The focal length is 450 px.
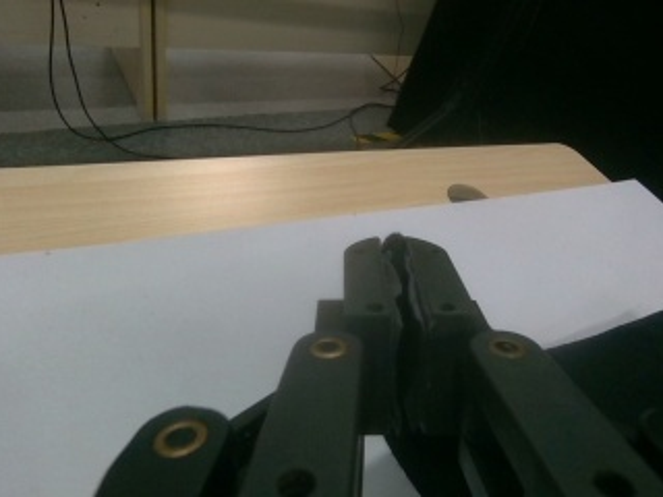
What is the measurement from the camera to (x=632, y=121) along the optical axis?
1137mm

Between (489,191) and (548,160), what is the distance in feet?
0.468

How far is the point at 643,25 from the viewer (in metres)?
1.075

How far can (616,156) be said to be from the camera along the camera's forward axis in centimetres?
119.0

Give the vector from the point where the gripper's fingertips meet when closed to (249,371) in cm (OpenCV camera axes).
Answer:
(-5.7, 5.8, 12.7)

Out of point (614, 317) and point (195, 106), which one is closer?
point (614, 317)

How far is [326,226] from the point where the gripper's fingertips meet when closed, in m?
0.221

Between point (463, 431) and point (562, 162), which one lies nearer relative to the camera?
point (463, 431)

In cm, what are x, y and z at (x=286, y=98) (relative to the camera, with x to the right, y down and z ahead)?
(-17.2, -58.6, 176.1)

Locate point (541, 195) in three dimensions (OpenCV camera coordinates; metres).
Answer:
(0.213, -0.054, 0.447)

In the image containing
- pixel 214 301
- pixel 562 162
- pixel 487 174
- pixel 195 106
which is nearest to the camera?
pixel 214 301

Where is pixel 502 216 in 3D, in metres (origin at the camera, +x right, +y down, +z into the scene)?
(0.156, -0.029, 0.403)

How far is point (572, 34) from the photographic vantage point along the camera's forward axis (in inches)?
48.01

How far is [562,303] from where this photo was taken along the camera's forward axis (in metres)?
0.342

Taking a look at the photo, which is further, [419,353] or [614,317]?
[614,317]

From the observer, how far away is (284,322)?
0.877 feet

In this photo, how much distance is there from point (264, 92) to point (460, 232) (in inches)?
60.70

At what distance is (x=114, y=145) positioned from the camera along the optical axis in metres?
1.323

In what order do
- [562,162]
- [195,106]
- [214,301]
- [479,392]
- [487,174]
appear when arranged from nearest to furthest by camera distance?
[479,392] → [214,301] → [487,174] → [562,162] → [195,106]

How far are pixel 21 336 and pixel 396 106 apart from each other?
149.8cm

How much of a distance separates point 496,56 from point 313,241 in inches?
49.35

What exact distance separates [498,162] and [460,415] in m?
0.485

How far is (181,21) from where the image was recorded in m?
1.265

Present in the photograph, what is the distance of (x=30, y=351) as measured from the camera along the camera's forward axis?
0.219 metres

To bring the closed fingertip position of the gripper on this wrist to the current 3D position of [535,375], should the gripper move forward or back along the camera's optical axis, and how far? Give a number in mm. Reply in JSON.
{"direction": "back", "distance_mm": 50}

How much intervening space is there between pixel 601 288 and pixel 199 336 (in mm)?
322

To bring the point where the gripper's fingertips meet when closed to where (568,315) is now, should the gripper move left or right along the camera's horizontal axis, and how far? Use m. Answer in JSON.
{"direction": "right", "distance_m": 0.167}
